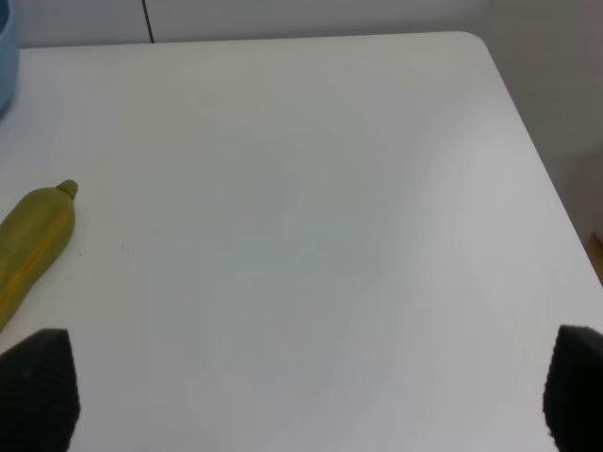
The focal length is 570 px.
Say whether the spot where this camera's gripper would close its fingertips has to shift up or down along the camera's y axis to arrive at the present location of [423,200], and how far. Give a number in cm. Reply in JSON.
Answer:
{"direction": "up", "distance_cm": 5.5}

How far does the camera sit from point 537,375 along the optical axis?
1.377 ft

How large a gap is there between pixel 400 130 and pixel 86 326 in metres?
0.35

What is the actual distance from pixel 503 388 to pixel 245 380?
184 millimetres

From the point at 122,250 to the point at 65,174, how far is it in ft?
0.38

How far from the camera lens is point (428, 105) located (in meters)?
0.62

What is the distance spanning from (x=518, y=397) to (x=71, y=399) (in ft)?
1.19

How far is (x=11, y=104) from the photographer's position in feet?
2.00

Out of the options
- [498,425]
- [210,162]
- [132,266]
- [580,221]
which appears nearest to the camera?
[498,425]

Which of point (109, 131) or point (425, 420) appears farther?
point (109, 131)

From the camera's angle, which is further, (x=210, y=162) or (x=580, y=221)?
(x=580, y=221)

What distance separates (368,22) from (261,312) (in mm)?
427

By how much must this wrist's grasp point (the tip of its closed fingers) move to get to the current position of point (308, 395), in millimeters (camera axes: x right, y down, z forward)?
(1, 89, 287)

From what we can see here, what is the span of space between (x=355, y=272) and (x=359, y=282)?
11mm

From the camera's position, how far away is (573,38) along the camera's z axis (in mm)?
803

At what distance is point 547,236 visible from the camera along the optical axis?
505mm

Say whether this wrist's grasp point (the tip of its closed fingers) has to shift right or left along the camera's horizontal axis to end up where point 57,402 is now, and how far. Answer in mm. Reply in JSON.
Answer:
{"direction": "left", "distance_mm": 49}

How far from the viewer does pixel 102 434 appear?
387 millimetres

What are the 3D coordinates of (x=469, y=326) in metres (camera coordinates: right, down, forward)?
(0.128, 0.077, 0.445)

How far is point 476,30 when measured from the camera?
75.2cm

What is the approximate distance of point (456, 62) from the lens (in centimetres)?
67.5

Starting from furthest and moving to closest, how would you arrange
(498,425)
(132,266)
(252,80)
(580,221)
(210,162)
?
(580,221) → (252,80) → (210,162) → (132,266) → (498,425)

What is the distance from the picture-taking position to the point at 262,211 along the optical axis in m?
0.52

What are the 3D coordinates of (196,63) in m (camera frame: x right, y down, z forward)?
(-0.123, -0.188, 0.665)

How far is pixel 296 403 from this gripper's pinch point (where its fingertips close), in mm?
298

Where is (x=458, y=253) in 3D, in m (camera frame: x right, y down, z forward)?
(0.132, 0.023, 0.491)

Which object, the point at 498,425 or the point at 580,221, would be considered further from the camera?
the point at 580,221
